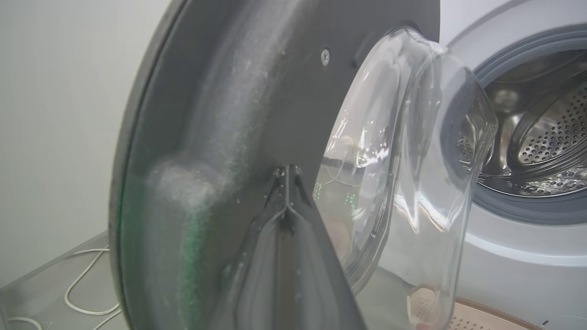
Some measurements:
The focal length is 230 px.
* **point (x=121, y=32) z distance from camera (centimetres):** 61.3
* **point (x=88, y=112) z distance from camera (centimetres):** 64.4
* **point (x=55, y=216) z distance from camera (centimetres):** 67.5
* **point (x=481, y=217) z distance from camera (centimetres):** 45.7
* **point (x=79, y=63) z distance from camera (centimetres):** 58.5
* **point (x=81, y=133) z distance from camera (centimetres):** 65.2
